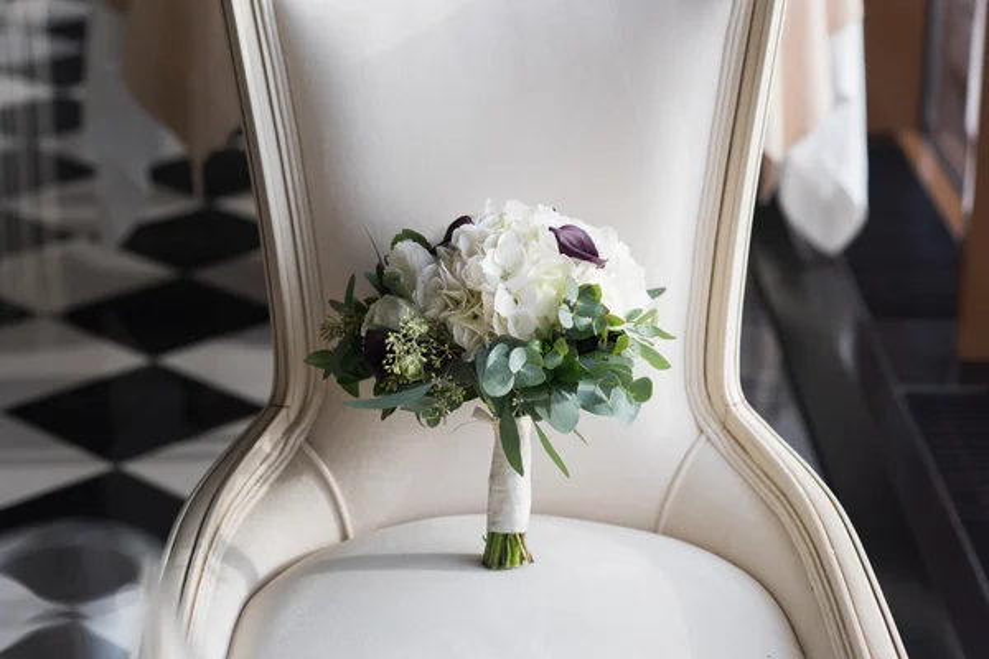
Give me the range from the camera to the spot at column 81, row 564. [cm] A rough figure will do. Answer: 127
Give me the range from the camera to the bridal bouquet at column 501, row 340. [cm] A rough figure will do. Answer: 169
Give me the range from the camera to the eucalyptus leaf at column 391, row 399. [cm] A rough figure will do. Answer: 171
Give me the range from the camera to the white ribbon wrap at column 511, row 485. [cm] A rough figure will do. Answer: 181
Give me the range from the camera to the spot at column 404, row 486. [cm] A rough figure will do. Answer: 196
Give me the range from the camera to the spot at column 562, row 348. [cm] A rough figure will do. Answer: 169
